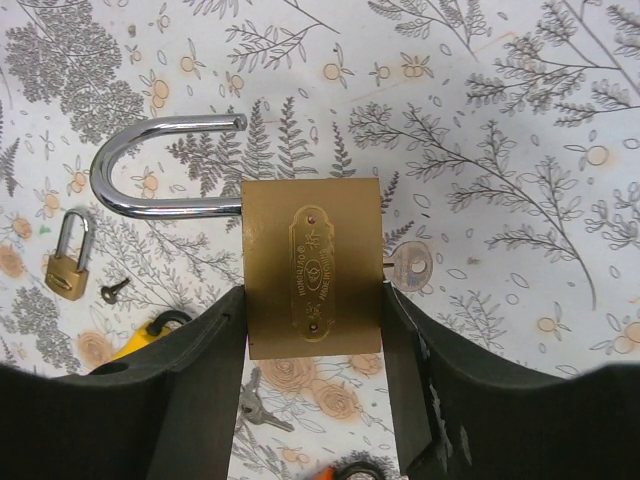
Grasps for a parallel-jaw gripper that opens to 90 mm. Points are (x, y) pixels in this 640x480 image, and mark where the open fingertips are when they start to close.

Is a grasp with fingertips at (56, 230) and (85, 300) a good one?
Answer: No

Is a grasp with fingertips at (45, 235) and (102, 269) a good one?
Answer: Yes

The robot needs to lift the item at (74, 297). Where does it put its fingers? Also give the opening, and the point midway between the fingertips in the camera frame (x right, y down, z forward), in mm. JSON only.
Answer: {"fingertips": [[34, 244], [110, 288]], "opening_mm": 76, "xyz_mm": [-192, 17, 300]}

